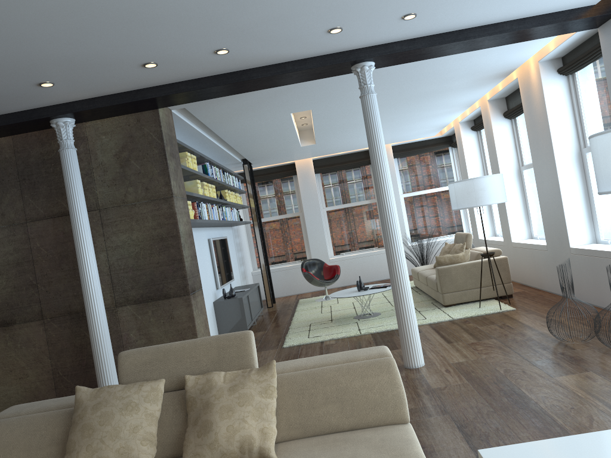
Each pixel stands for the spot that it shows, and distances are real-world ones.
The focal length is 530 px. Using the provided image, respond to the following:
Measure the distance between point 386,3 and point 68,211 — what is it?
366cm

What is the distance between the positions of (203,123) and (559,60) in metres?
4.56

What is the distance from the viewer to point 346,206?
12.4 m

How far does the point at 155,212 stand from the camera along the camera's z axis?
17.5ft

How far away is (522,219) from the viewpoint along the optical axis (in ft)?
28.1

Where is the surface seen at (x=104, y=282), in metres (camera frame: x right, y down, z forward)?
(-2.04, 0.55, 5.37)

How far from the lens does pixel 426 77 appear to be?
6.32m

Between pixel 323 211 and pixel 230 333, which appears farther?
pixel 323 211

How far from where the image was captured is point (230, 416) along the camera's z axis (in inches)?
104

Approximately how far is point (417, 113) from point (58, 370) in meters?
6.37

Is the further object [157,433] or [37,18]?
[37,18]

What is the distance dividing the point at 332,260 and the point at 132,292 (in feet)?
23.3

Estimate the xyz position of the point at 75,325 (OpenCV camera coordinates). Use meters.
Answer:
(-2.34, 0.98, 5.38)

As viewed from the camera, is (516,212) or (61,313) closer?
(61,313)

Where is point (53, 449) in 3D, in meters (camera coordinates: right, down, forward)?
(-1.35, 1.18, 2.83)

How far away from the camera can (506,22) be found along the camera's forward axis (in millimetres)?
4772

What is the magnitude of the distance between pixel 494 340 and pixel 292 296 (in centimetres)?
693

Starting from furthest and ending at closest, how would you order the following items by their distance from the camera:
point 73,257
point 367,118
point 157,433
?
point 73,257 > point 367,118 > point 157,433

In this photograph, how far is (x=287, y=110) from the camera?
678cm

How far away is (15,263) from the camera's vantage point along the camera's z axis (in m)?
5.40

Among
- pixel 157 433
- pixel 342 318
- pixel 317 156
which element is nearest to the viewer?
pixel 157 433

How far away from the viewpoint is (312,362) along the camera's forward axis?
3.03 m

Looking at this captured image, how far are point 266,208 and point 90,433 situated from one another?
32.5 ft
